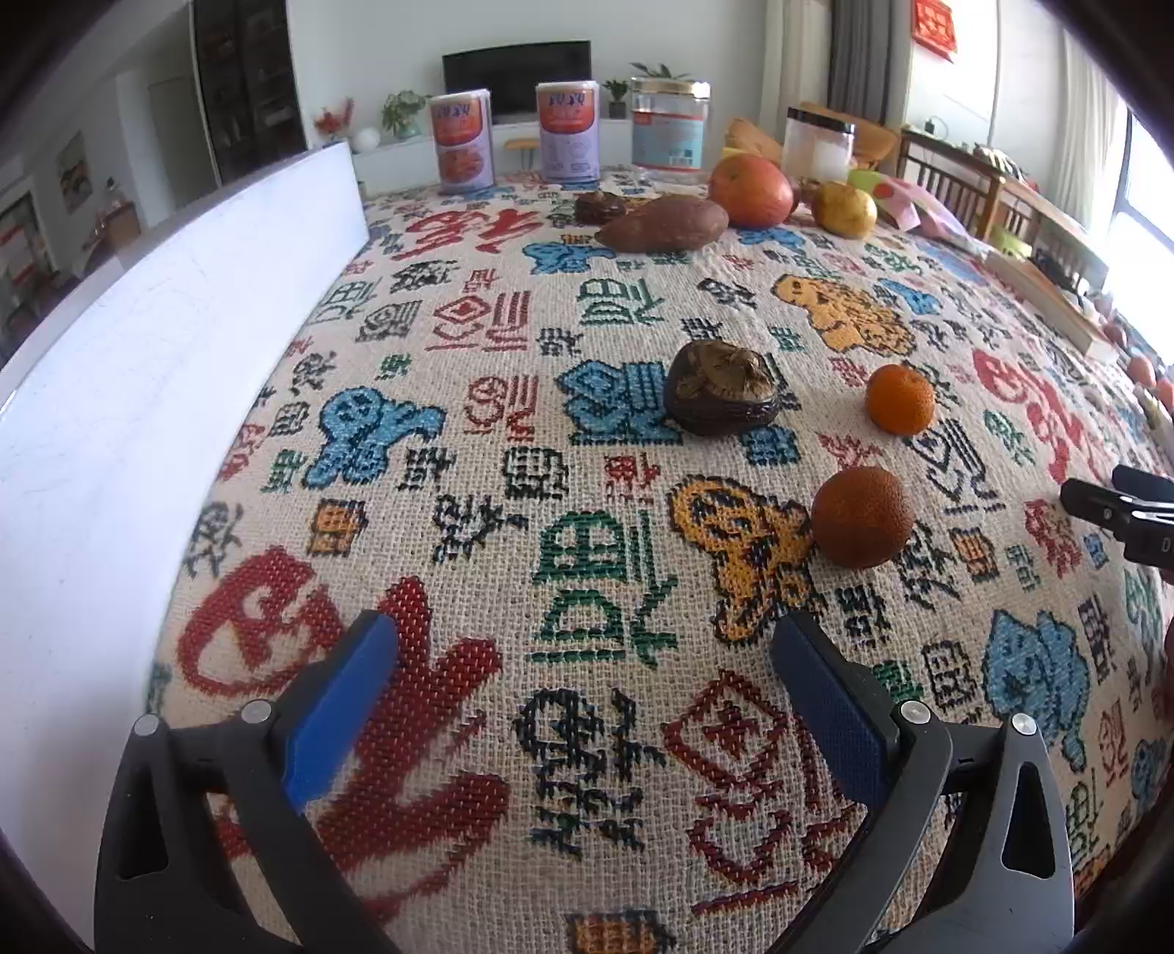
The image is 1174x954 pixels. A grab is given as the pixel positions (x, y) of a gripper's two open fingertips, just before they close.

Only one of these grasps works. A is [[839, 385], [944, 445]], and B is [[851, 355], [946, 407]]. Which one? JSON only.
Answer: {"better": "A", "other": "misses"}

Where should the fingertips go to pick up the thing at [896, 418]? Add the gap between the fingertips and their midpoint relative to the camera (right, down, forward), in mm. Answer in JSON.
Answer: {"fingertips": [[843, 390], [939, 437]], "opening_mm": 50, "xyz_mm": [133, -30, 158]}

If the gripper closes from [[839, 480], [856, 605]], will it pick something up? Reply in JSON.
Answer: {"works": true}

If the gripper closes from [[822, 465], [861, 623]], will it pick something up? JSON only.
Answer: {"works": true}

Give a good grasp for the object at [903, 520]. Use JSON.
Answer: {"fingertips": [[783, 520], [905, 558]]}

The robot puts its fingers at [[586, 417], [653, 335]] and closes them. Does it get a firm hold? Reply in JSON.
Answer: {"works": false, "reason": "misses"}

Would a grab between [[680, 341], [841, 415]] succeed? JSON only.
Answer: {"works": false, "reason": "misses"}

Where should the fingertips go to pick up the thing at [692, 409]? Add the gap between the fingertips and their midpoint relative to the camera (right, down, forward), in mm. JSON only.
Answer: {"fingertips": [[627, 369], [817, 443]], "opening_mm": 77, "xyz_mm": [51, -30, 159]}

